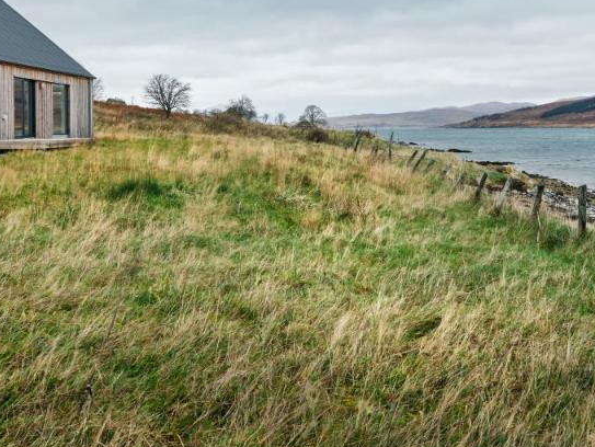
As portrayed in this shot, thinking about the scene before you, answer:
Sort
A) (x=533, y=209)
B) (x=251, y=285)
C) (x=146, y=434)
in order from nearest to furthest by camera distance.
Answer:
(x=146, y=434) < (x=251, y=285) < (x=533, y=209)

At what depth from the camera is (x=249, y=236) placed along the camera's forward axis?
9.86 meters

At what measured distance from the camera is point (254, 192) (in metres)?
13.2

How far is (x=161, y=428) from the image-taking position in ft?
12.2

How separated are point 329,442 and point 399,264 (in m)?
5.08

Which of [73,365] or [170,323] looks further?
[170,323]

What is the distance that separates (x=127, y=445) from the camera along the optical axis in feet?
11.3

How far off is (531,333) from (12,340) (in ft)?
14.4

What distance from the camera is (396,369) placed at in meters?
4.67

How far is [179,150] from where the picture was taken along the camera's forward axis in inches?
789

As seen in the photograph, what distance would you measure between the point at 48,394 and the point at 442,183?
610 inches

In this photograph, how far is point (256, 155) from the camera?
63.4ft

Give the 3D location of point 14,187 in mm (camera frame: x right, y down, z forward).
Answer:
(-5439, -721, 11623)

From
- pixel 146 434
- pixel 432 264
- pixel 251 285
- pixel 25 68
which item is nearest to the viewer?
pixel 146 434

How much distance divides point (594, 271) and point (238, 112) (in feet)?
161

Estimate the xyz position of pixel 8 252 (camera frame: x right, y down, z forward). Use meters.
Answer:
(-3.62, 0.33, 7.69)

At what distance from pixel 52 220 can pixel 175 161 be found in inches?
282

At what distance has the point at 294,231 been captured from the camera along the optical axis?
10366mm

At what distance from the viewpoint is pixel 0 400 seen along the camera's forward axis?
4009 millimetres

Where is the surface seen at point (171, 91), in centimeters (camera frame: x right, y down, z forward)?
(-1092, -1150, 5139)

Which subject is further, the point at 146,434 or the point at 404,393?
the point at 404,393

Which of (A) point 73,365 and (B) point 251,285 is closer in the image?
(A) point 73,365

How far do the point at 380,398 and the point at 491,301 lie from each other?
2.83m
